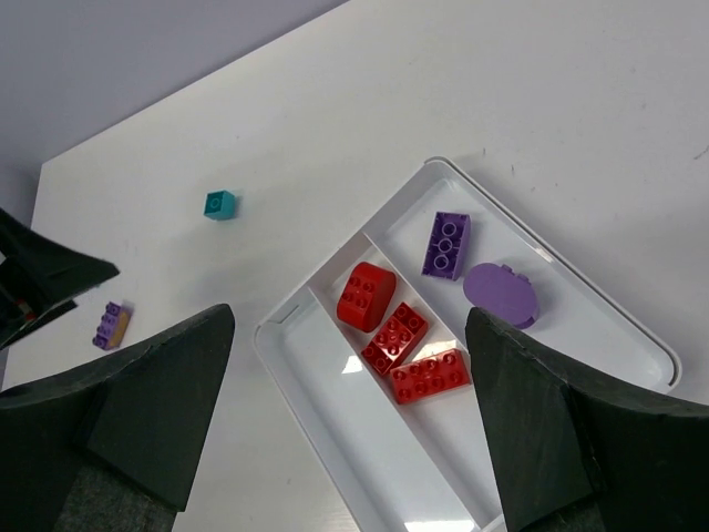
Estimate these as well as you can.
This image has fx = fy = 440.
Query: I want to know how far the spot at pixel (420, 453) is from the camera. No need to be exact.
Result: 0.38m
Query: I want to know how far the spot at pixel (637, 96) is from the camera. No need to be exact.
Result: 0.39m
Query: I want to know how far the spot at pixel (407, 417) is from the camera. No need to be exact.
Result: 0.38m
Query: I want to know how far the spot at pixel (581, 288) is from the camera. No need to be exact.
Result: 0.35m
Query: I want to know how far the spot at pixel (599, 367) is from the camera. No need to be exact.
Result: 0.34m
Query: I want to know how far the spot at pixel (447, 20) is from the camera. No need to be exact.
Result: 0.50m
